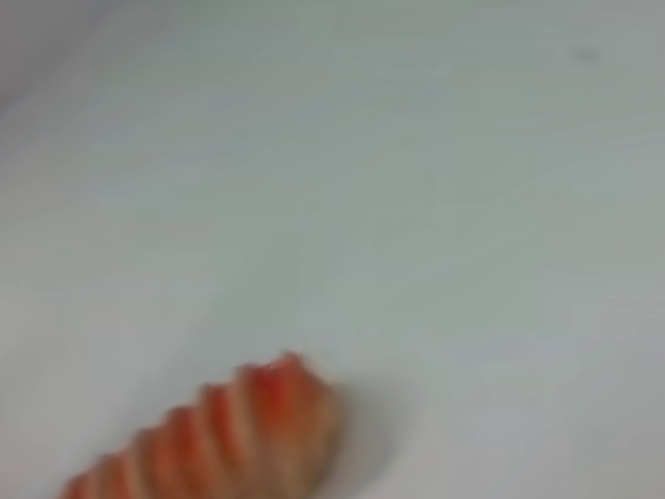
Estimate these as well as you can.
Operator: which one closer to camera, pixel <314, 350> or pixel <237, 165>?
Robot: pixel <314, 350>
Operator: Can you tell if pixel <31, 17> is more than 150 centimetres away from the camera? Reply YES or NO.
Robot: NO.
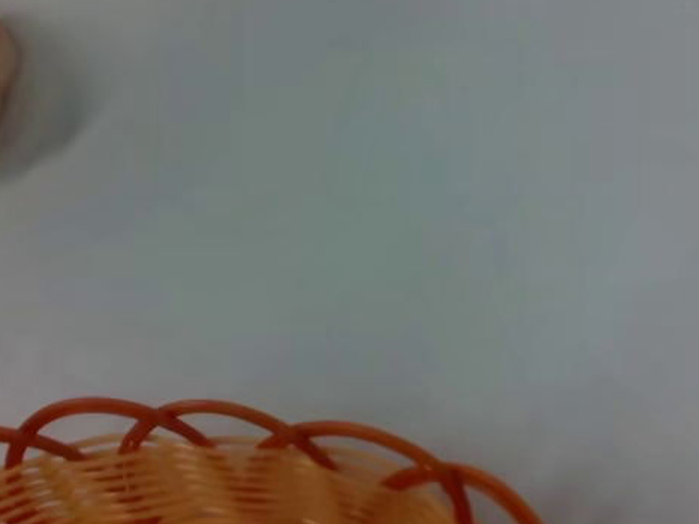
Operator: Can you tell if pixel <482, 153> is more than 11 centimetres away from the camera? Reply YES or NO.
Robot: YES.
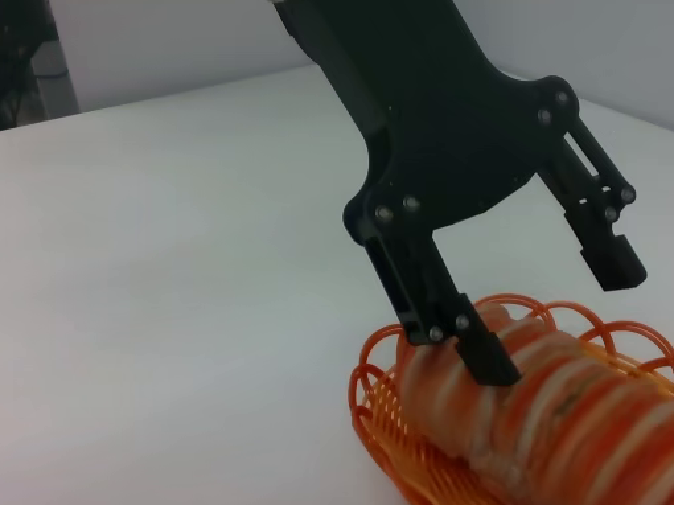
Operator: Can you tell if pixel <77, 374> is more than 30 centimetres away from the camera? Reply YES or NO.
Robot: YES.
